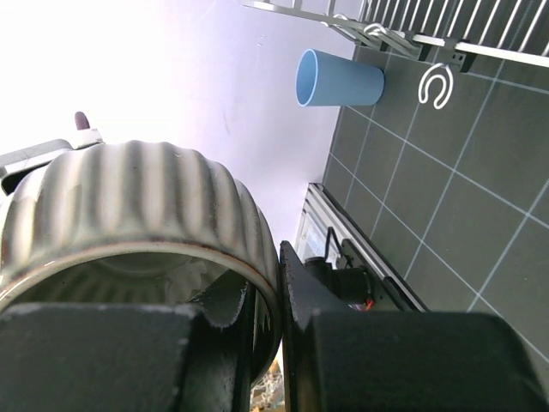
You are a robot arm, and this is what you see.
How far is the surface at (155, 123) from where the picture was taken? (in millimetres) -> ~648 millimetres.
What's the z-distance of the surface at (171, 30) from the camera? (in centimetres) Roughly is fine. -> ~58 centimetres.
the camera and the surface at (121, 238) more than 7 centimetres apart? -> Yep.
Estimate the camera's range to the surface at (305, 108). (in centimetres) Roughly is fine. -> ~72 centimetres.
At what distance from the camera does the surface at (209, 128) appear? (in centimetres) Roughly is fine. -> ~68 centimetres.
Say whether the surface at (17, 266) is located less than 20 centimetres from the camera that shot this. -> Yep.
